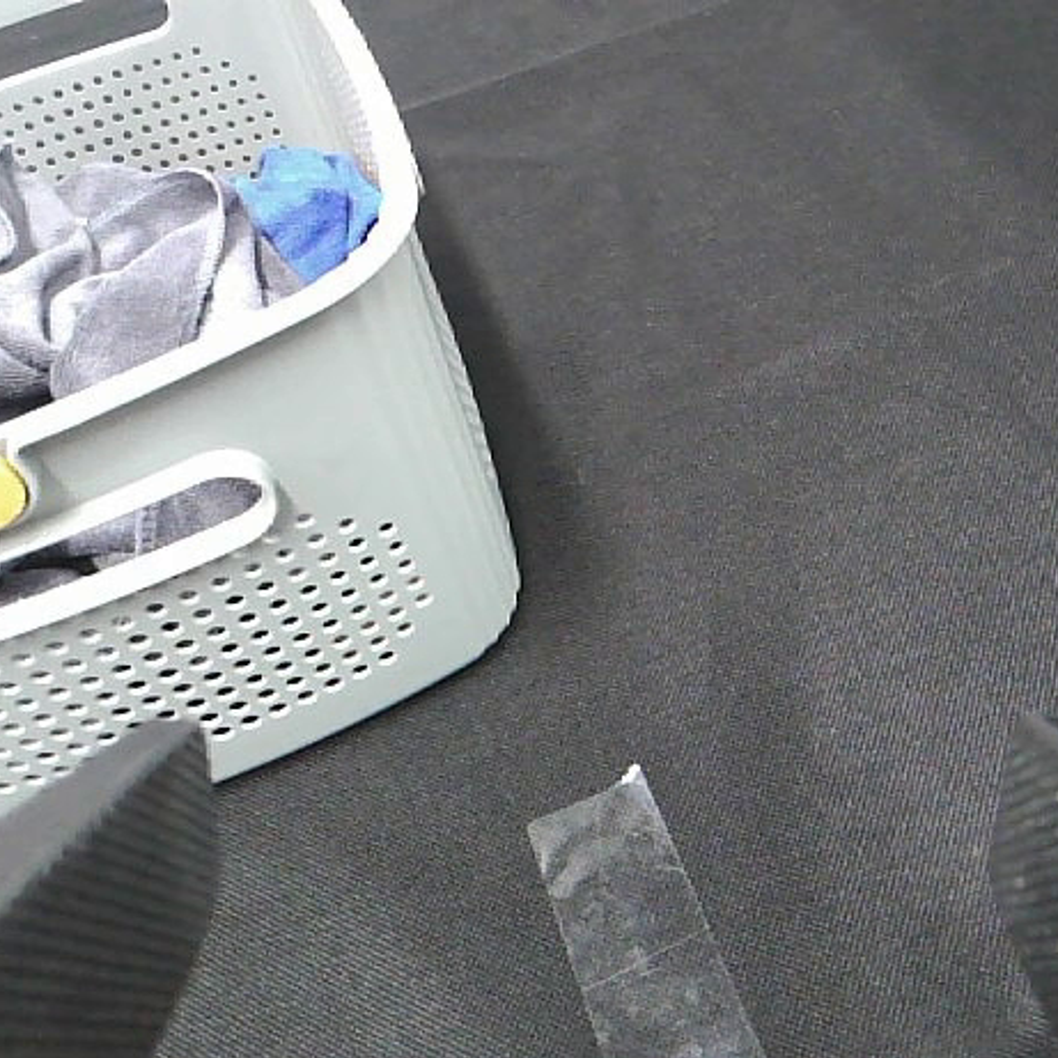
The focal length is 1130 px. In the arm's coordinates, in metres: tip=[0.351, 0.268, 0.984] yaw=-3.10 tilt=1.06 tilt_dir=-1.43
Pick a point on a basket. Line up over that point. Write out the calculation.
Basket: at (370, 462)
Where the gripper would land: below the image
Gap right in the image ≈ -0.092 m
Gap up in the image ≈ 0.173 m
Image right, in the arm's axes = (cos(yaw), sin(yaw)) = (cos(-3.10), sin(-3.10)) = (-0.999, -0.042)
Image up, in the arm's axes = (-sin(yaw), cos(yaw)) = (0.042, -0.999)
Move = gap right * image right + gap up * image up = -0.092 * (-0.999, -0.042) + 0.173 * (0.042, -0.999) = (0.099, -0.169) m
Goal = tip + move = (0.351, 0.268) + (0.099, -0.169) = (0.450, 0.099) m
Distance to move = sqrt(0.099^2 + (-0.169)^2) = 0.196 m
Lined up already (within 0.02 m)? 0.196 >= 0.02, so no
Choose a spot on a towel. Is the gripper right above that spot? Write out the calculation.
Towel: at (83, 290)
Where the gripper would land: below the image
Gap right in the image ≈ -0.226 m
Gap up in the image ≈ 0.291 m
Image right, in the arm's axes = (cos(yaw), sin(yaw)) = (cos(-3.10), sin(-3.10)) = (-0.999, -0.042)
Image up, in the arm's axes = (-sin(yaw), cos(yaw)) = (0.042, -0.999)
Move = gap right * image right + gap up * image up = -0.226 * (-0.999, -0.042) + 0.291 * (0.042, -0.999) = (0.238, -0.281) m
Goal = tip + move = (0.351, 0.268) + (0.238, -0.281) = (0.589, -0.013) m
Distance to move = sqrt(0.238^2 + (-0.281)^2) = 0.368 m
Lined up (within 0.02 m)? 0.368 >= 0.02, so no
